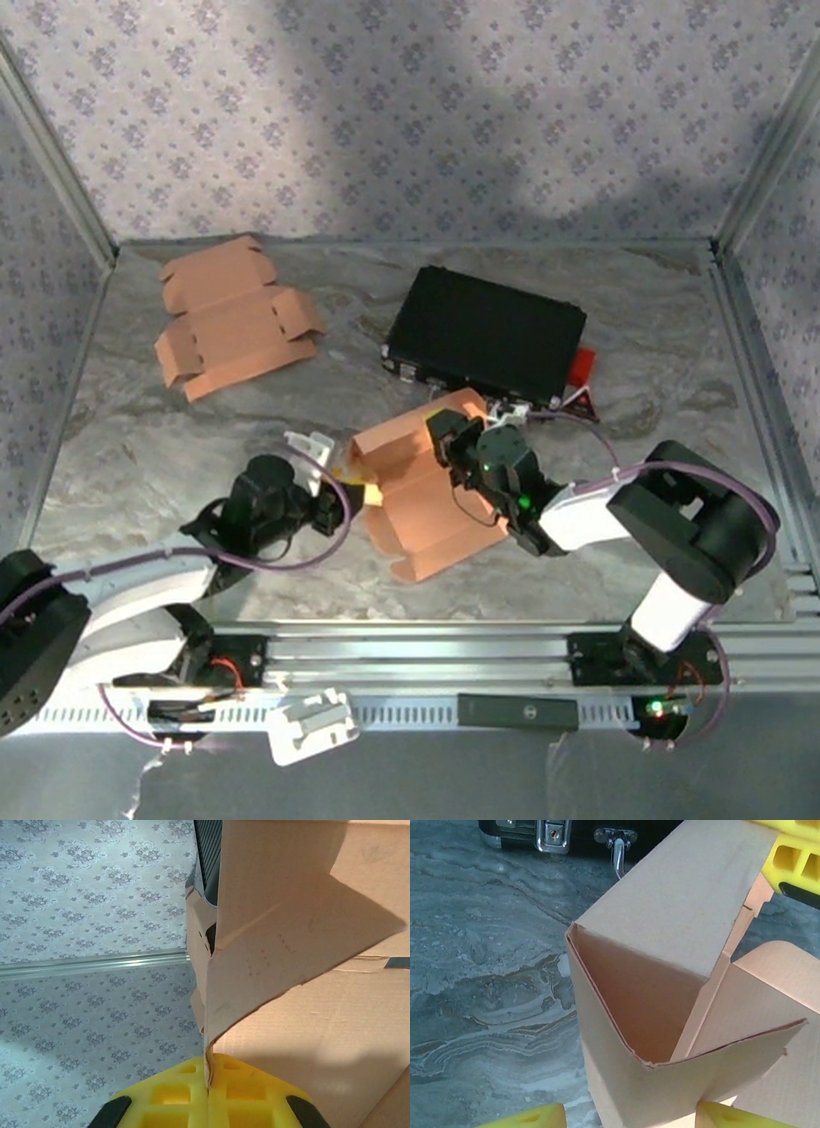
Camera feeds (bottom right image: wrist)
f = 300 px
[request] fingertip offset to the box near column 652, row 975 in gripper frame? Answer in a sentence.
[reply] The gripper-frame move from the fingertips to the box near column 652, row 975 is 0.6 cm right, 4.5 cm up and 0.5 cm forward.
